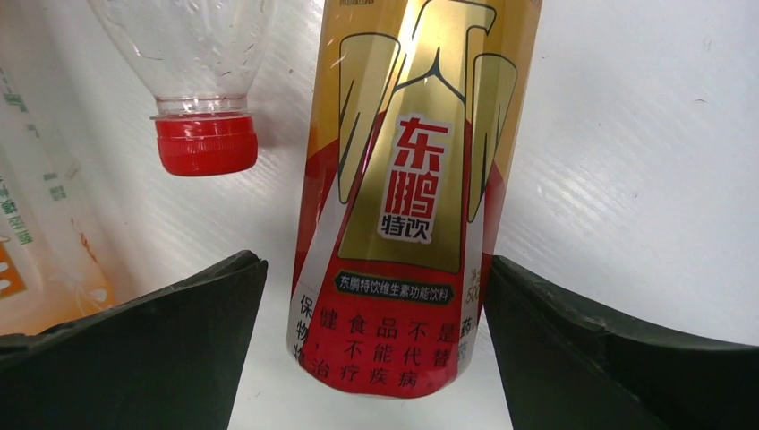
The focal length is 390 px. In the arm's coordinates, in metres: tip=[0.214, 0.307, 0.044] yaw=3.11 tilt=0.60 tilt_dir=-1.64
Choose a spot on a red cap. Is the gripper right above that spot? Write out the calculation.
Red cap: pixel (207, 145)
Spot straight below the gripper: (370, 260)
Gap right in the picture ≈ -0.053 m
Gap up in the picture ≈ 0.044 m
Picture right, in the arm's axes = (cos(yaw), sin(yaw)) = (cos(3.11), sin(3.11)) = (-1.000, 0.032)
Picture up, in the arm's axes = (-sin(yaw), cos(yaw)) = (-0.032, -1.000)
Move = gap right · picture right + gap up · picture up = -0.053 · (-1.000, 0.032) + 0.044 · (-0.032, -1.000) = (0.052, -0.046) m
New position = tip + move = (0.214, 0.307) + (0.052, -0.046) = (0.266, 0.261) m
Distance to move = √(0.052² + (-0.046)²) = 0.069 m
Lined up (within 0.02 m)? 0.069 ≥ 0.02, so no
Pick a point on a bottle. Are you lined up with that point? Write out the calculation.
Bottle: pixel (422, 66)
Spot straight below the gripper: (370, 260)
Gap right in the picture ≈ 0.013 m
Gap up in the picture ≈ 0.067 m
Picture right, in the arm's axes = (cos(yaw), sin(yaw)) = (cos(3.11), sin(3.11)) = (-1.000, 0.032)
Picture up, in the arm's axes = (-sin(yaw), cos(yaw)) = (-0.032, -1.000)
Move = gap right · picture right + gap up · picture up = 0.013 · (-1.000, 0.032) + 0.067 · (-0.032, -1.000) = (-0.015, -0.067) m
New position = tip + move = (0.214, 0.307) + (-0.015, -0.067) = (0.199, 0.240) m
Distance to move = √((-0.015)² + (-0.067)²) = 0.069 m
Lined up (within 0.02 m)? 0.069 ≥ 0.02, so no
